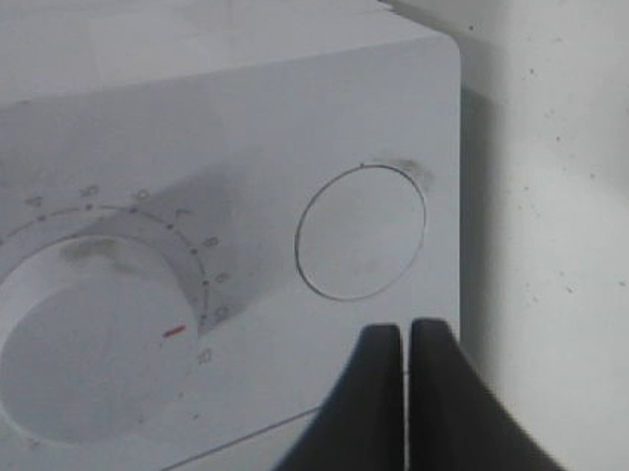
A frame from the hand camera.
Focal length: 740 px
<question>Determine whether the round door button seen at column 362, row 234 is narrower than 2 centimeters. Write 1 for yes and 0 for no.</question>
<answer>0</answer>
